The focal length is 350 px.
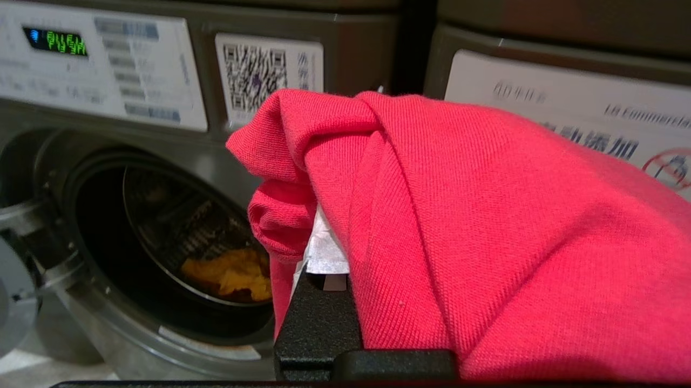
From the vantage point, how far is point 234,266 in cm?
91.9

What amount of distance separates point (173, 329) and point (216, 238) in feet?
1.035

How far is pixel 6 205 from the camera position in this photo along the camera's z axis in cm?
56.9

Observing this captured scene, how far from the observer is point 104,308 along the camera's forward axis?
75.0 centimetres

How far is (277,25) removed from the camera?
0.291 meters

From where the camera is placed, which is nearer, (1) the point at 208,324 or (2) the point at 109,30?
(2) the point at 109,30

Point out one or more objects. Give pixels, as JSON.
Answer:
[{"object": "red-pink garment", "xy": [486, 231]}]

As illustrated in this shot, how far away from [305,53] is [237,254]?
31.14 inches

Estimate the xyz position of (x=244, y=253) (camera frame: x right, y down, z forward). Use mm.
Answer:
(-290, 163, 980)

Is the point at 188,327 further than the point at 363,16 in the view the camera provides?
Yes

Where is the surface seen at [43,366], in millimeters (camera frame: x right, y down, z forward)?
(-920, 520, 1041)

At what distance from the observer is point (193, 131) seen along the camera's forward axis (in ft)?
1.214

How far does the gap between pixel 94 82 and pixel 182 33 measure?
135 millimetres

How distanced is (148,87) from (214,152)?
9.0 cm

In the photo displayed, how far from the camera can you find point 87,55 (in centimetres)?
34.6

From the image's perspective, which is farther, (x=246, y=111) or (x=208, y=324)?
(x=208, y=324)

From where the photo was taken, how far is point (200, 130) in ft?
1.203

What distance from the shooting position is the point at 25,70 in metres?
0.375
